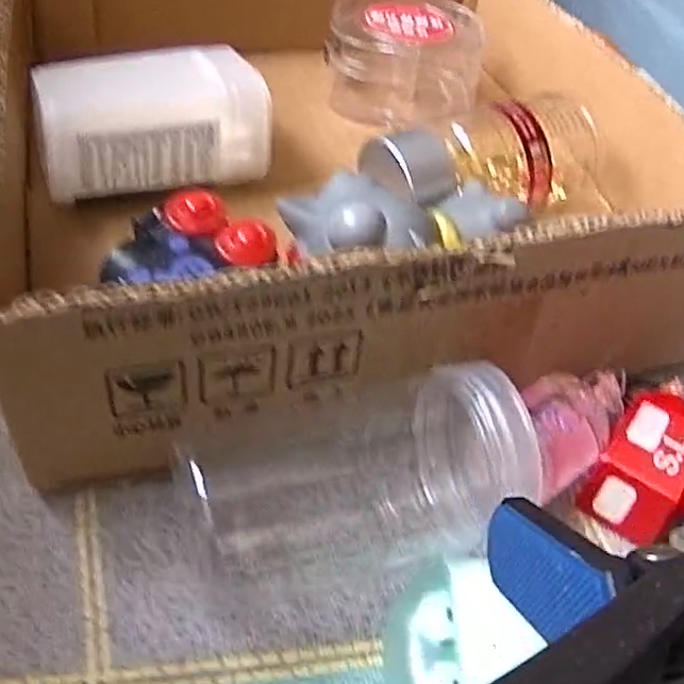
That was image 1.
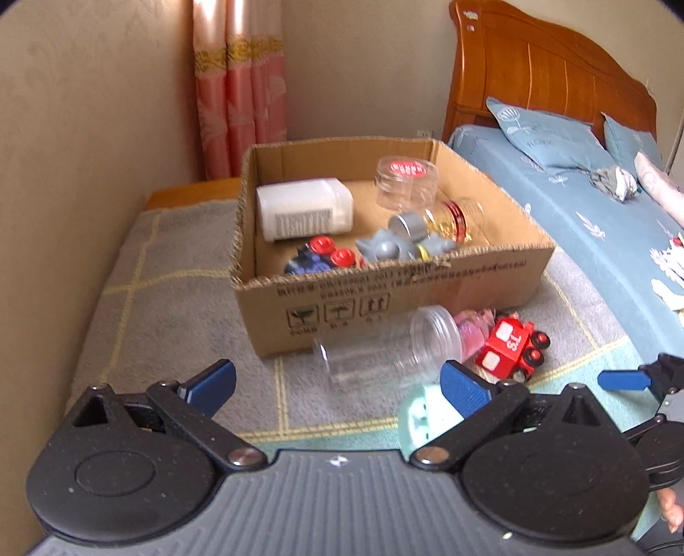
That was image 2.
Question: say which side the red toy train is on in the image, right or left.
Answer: Right

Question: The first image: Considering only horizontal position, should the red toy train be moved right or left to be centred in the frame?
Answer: Left

